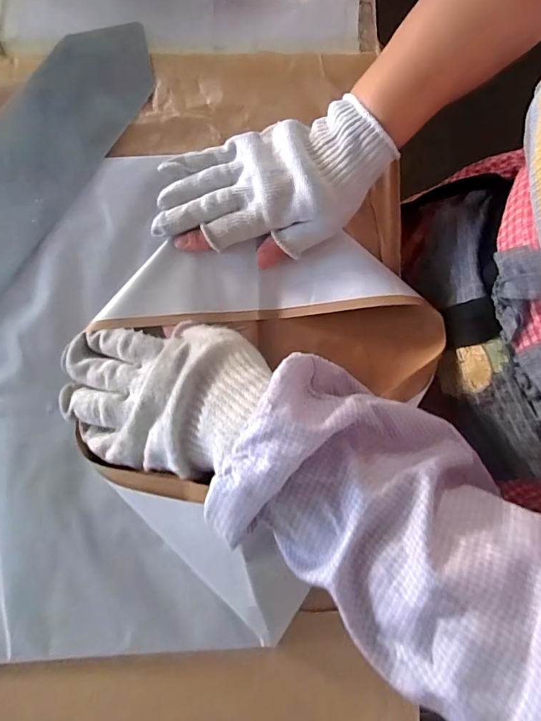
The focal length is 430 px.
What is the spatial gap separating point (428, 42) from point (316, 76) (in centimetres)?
10.5

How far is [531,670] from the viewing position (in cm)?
19.4

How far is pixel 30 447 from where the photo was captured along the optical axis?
34.6 cm

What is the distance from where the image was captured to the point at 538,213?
8.57 inches

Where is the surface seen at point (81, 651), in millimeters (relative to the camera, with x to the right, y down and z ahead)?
(-126, 183, 345)

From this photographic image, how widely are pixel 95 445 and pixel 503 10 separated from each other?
15.87 inches

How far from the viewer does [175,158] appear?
32.3cm

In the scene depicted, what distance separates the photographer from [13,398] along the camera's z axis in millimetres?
343

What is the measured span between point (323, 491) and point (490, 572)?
0.250 feet

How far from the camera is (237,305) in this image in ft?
1.09

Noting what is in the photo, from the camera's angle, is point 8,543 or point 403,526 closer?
point 403,526

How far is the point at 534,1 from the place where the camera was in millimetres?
237

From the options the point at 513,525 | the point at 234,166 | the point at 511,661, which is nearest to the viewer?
the point at 511,661

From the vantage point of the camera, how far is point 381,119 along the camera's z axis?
0.28 m

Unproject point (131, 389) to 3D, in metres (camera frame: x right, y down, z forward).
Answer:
(-0.094, 0.013, 0.307)

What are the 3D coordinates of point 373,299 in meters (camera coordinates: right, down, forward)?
(0.076, -0.050, 0.314)

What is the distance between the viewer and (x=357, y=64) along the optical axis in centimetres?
32.4

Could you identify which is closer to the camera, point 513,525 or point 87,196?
point 513,525

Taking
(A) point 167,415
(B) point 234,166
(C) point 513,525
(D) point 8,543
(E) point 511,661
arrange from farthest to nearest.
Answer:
(D) point 8,543
(B) point 234,166
(A) point 167,415
(C) point 513,525
(E) point 511,661

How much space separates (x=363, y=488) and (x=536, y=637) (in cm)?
8.0

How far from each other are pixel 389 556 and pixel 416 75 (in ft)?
0.94

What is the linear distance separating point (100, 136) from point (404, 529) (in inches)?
13.92

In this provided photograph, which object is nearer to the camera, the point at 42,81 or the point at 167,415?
the point at 167,415
